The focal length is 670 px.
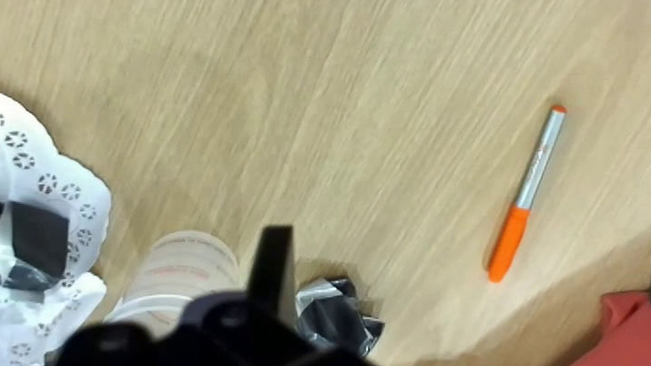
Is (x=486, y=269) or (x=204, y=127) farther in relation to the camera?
(x=486, y=269)

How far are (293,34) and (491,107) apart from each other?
14.0 cm

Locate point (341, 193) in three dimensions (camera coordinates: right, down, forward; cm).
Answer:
(1.2, 0.7, 46.3)

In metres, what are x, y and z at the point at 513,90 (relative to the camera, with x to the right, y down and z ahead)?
(0.125, -0.062, 0.440)

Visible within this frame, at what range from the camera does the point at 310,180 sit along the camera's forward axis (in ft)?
1.503

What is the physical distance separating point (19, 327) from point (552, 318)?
39.4cm

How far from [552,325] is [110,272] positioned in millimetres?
336

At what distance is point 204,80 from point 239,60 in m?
0.026

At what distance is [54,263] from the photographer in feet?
1.425

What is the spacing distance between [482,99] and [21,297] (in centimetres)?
33.0

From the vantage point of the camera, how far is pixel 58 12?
0.405 m

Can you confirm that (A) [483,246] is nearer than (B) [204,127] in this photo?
No

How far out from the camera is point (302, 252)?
0.480 meters

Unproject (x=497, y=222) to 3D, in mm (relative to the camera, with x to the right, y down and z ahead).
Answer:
(124, 28, 478)

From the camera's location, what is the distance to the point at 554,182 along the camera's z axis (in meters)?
0.471

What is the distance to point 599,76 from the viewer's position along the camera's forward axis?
44.0 cm

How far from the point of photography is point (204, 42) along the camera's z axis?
0.417 m

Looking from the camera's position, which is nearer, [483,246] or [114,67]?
[114,67]

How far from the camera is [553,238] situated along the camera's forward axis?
0.489m

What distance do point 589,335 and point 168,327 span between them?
33.6 cm

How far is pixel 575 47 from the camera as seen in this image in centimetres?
43.1
